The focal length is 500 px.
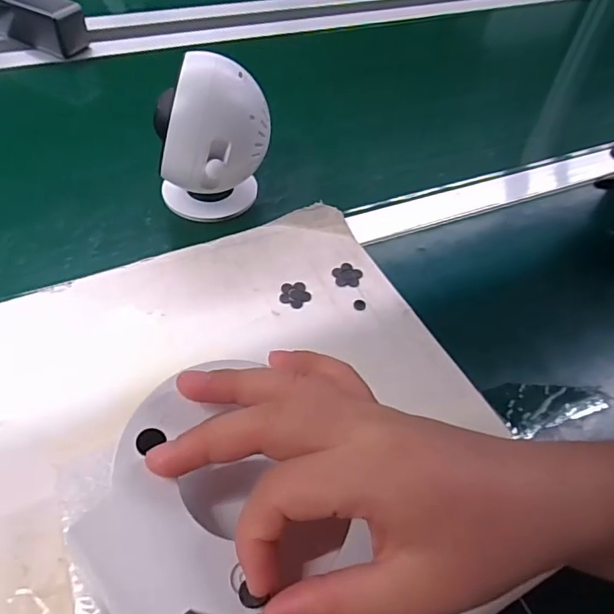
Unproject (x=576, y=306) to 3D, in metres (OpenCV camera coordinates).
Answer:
(0.252, 0.000, 0.469)

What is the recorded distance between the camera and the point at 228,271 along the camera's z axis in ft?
1.419

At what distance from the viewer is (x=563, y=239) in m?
0.533

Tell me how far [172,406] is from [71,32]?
64.8 centimetres

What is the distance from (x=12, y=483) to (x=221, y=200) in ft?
0.997

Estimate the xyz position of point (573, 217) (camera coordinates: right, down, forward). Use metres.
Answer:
(0.291, -0.098, 0.549)

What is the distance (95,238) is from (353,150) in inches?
12.08

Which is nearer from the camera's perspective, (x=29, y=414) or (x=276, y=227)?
(x=29, y=414)

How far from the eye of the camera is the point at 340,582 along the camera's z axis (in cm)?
16.2

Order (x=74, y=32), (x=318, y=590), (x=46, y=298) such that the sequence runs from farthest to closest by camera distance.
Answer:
(x=74, y=32) → (x=46, y=298) → (x=318, y=590)

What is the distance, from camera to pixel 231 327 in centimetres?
39.3

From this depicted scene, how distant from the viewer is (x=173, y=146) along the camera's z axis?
411 mm

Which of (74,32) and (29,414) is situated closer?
(29,414)

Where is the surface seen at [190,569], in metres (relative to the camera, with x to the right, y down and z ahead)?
(-0.040, 0.090, 0.172)

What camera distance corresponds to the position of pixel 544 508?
0.172m

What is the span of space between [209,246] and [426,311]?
0.200 meters

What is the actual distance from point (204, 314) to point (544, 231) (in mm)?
367

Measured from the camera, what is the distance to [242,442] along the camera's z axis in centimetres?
17.2

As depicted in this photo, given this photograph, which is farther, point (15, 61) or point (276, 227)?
point (15, 61)

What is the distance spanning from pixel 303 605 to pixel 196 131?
1.149 feet

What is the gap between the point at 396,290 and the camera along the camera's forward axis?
17.13 inches

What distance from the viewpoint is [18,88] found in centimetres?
67.5

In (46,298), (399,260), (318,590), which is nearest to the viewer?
(318,590)
